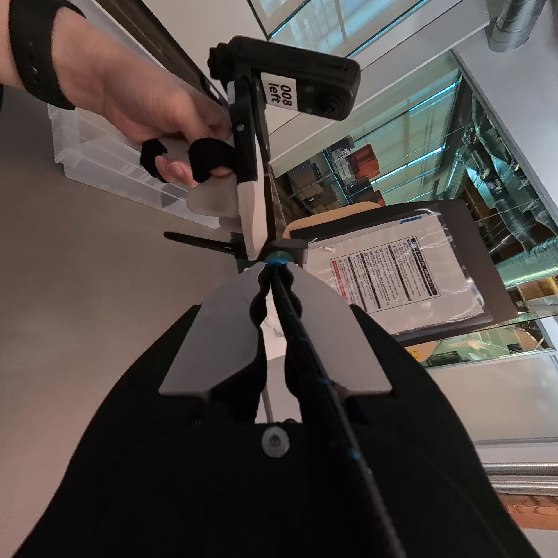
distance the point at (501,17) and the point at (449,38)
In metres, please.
0.417
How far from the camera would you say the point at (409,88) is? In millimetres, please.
2856
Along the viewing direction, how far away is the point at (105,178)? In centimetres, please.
30.6
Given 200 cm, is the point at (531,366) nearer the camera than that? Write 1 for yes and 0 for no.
0
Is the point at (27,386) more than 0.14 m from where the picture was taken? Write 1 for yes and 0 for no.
1
